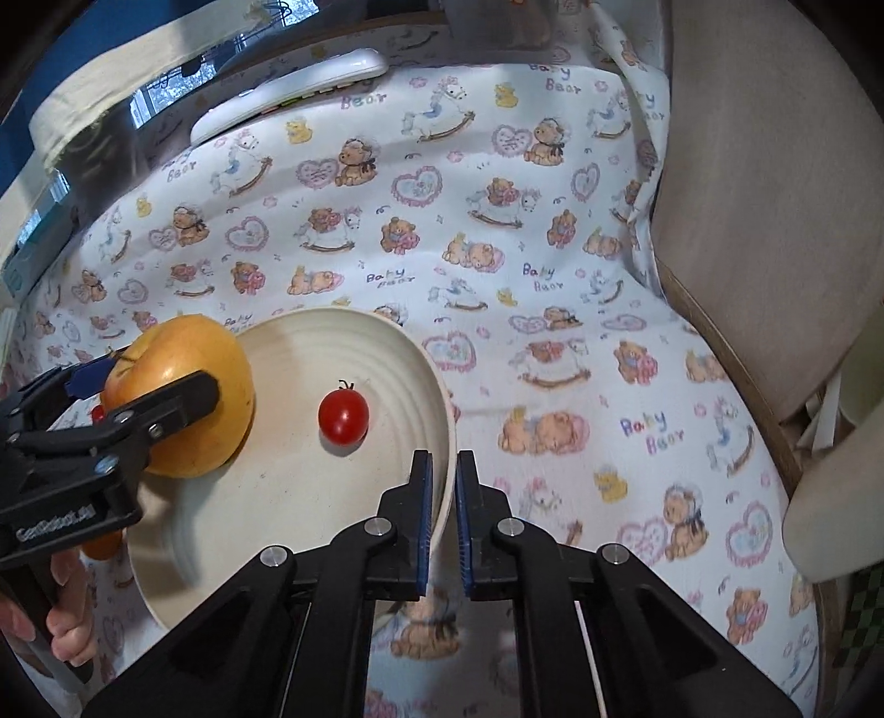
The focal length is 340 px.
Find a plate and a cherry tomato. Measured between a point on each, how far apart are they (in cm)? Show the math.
Plate: pixel (290, 492), depth ≈ 14.3 cm
Cherry tomato: pixel (345, 407), depth ≈ 14.7 cm
Gap in the image plane ≈ 5.1 cm
Depth gap = 14.7 - 14.3 = 0.4 cm
Distance = √(gap in the image plane² + depth gap²) = √(5.1² + 0.4²) = 5.1 cm
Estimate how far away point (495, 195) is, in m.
0.222
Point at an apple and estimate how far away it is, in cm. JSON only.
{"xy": [182, 345], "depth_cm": 11.9}
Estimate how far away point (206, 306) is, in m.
0.249
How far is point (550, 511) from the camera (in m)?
0.141
